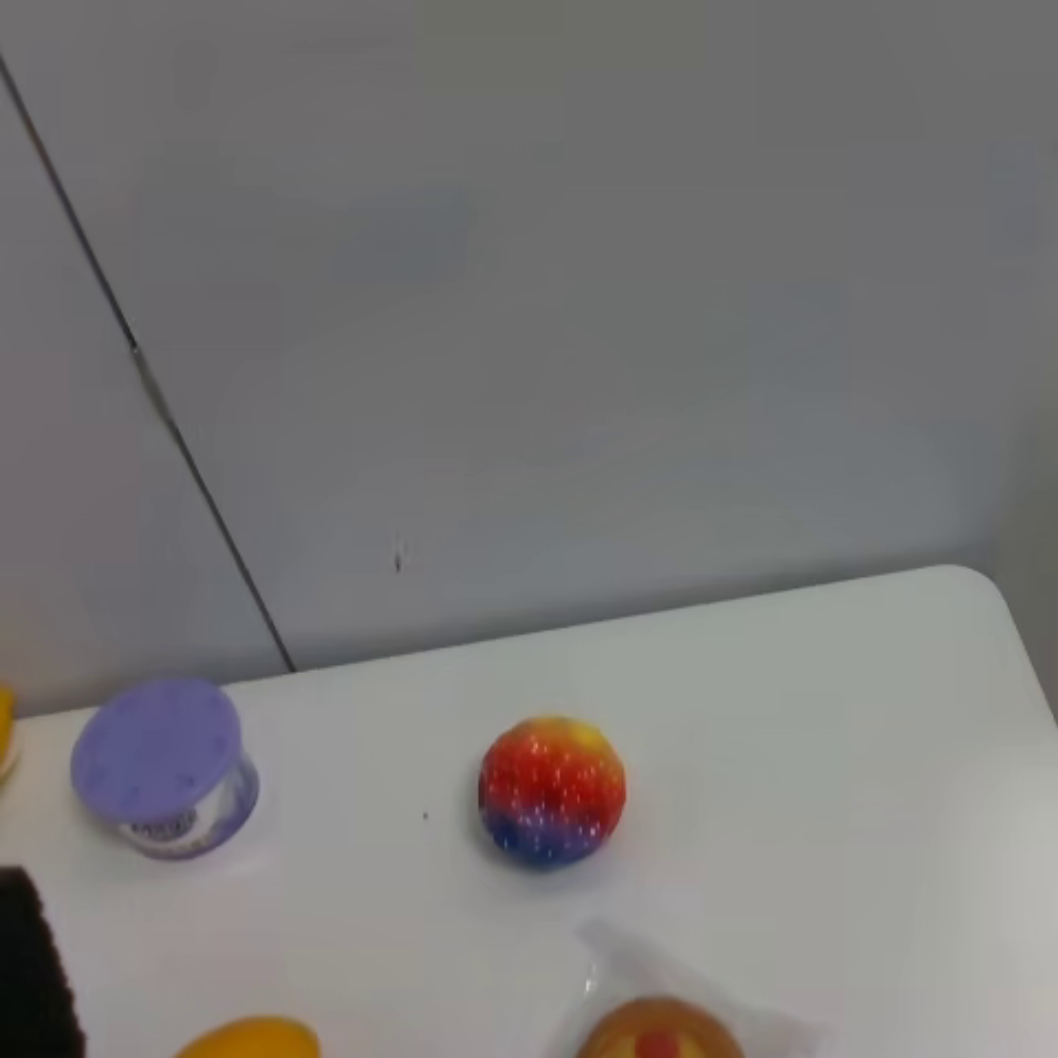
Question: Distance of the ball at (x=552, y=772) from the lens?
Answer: 23.1 inches

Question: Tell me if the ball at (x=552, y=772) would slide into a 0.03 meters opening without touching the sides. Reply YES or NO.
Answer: NO

